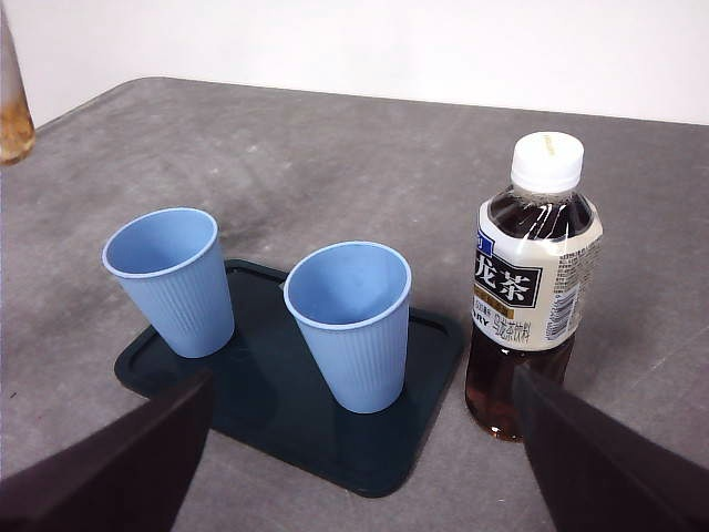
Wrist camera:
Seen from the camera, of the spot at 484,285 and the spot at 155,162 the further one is the spot at 155,162.
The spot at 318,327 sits 11.7 inches from the camera.
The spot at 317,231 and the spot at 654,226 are 13.3 inches apart.
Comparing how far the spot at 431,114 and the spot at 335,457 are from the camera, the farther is the spot at 431,114.
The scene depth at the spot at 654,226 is 19.3 inches.
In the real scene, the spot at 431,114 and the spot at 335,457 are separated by 20.9 inches, point to point.
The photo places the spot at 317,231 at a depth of 21.4 inches.
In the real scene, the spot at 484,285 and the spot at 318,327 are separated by 3.9 inches, point to point.
